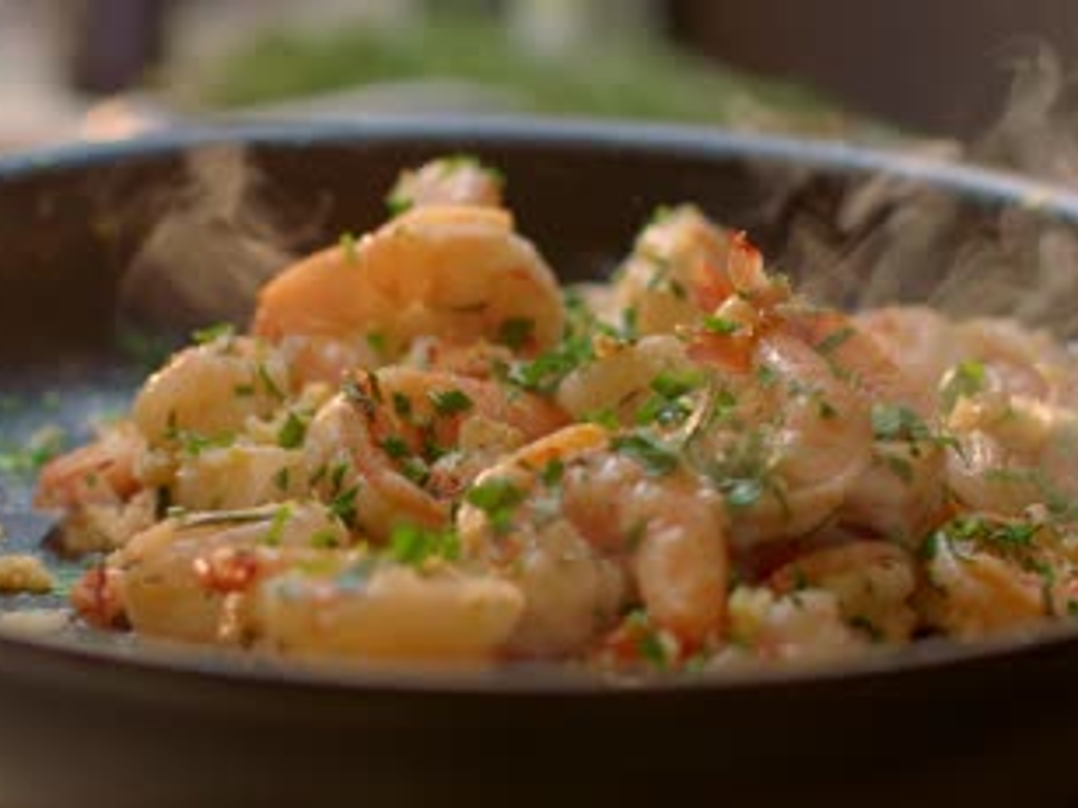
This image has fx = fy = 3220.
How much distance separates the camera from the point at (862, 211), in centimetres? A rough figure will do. Maybe 61 centimetres.
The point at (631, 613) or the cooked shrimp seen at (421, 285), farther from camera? The cooked shrimp seen at (421, 285), by depth.
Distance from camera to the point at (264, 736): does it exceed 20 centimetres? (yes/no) yes
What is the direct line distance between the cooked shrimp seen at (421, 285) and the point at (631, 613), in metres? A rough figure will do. That's roughly 0.12 metres.
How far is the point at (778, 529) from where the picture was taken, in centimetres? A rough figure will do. Estimated at 45 centimetres.
